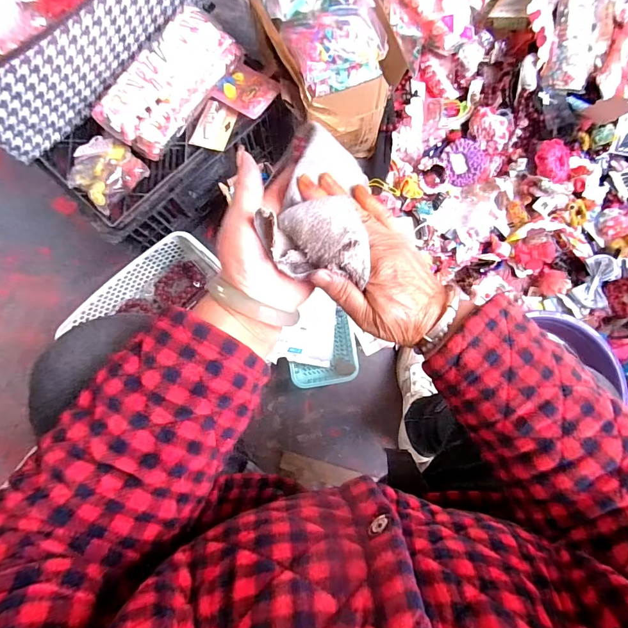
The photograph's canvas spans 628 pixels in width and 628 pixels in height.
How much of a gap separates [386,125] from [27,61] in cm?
59.3

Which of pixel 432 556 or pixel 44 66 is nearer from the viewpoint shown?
pixel 432 556

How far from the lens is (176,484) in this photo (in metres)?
0.267

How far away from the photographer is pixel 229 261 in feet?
0.907

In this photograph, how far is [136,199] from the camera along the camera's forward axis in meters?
0.652

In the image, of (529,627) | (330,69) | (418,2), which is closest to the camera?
(529,627)

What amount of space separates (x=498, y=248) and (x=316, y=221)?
64.7 centimetres

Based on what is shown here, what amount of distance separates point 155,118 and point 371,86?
0.331 meters

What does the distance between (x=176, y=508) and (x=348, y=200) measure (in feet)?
0.826

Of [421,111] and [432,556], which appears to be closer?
[432,556]

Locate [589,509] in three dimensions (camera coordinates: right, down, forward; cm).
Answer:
(18.9, 13.3, 24.8)

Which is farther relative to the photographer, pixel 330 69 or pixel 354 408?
pixel 354 408

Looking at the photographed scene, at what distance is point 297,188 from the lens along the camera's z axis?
0.289m

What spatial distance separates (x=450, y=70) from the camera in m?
0.843

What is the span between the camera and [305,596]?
0.190 meters

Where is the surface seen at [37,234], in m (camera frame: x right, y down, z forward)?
(-0.558, -0.166, 0.838)

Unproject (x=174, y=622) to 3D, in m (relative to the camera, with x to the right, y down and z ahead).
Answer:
(-0.062, 0.140, 0.186)

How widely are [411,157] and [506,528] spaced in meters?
0.747

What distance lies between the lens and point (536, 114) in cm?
77.1

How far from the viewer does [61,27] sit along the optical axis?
19.06 inches

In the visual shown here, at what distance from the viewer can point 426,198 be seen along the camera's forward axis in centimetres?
80.1

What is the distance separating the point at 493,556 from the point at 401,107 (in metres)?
0.856

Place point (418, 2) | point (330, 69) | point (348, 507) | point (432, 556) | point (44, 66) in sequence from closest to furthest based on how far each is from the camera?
point (432, 556) < point (348, 507) < point (44, 66) < point (330, 69) < point (418, 2)
